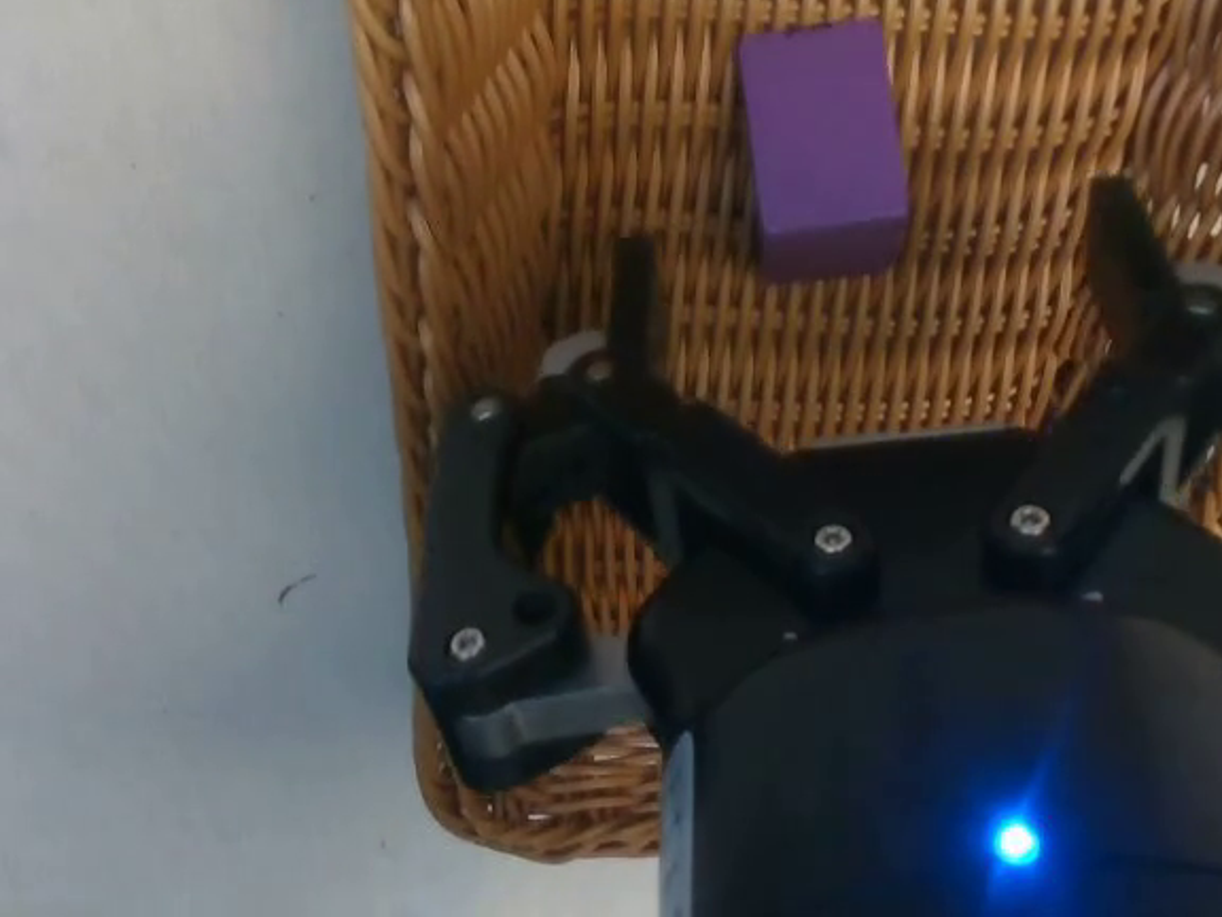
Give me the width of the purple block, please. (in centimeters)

3.0 cm.

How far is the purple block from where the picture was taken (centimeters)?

25.9 cm.

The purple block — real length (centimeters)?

5.2 cm.

